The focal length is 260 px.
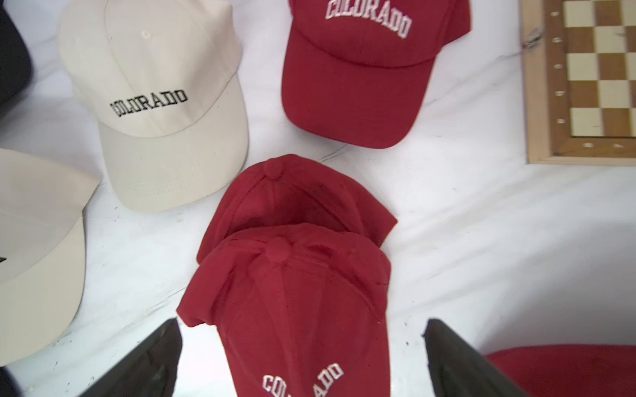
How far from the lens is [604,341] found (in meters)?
0.27

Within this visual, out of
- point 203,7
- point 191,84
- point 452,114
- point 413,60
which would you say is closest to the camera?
point 203,7

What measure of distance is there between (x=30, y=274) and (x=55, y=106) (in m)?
0.19

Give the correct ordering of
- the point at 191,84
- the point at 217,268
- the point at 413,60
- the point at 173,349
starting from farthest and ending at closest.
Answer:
the point at 413,60, the point at 191,84, the point at 217,268, the point at 173,349

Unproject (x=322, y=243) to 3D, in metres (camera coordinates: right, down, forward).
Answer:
(0.002, 0.028, 0.172)

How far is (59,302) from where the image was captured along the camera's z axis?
0.28 metres

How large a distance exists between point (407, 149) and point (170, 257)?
11.38 inches

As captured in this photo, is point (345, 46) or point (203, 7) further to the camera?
point (345, 46)

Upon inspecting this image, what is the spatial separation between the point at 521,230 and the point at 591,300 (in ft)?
0.29

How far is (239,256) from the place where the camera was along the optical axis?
17.4cm

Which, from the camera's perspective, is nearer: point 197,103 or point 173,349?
point 173,349

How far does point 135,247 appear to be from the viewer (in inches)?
11.06

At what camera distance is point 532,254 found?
27.9cm

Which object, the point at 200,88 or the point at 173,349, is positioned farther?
the point at 200,88

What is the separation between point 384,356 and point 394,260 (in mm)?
89

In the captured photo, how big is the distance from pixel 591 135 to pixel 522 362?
0.21m

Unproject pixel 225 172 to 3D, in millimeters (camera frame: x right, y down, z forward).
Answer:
(-103, -27, 275)

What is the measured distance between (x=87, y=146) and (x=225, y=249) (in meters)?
0.26

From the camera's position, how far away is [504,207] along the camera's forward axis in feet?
0.93

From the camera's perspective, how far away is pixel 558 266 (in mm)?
279

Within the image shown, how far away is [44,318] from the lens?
27.7 cm

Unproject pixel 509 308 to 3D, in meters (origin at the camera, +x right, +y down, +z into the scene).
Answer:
(0.194, 0.105, 0.276)

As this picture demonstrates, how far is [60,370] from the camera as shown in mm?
273
